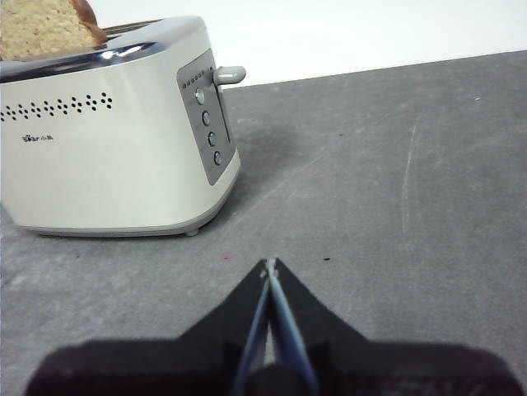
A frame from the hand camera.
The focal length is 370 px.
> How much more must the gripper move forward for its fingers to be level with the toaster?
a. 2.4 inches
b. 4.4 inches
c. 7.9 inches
c
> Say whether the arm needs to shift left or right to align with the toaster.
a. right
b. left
b
